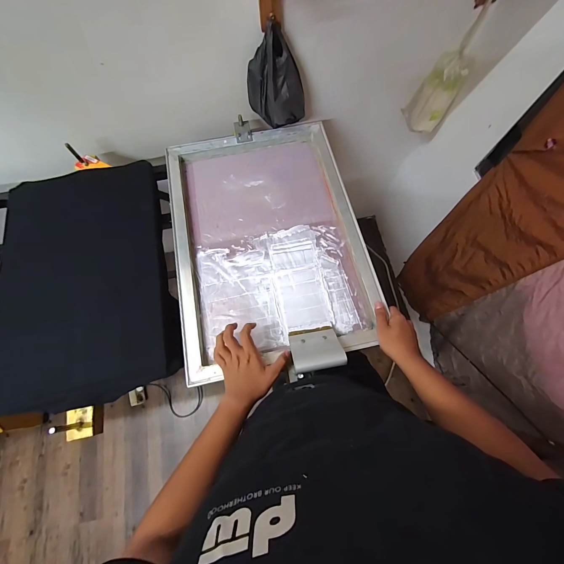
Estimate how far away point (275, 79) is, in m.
0.688
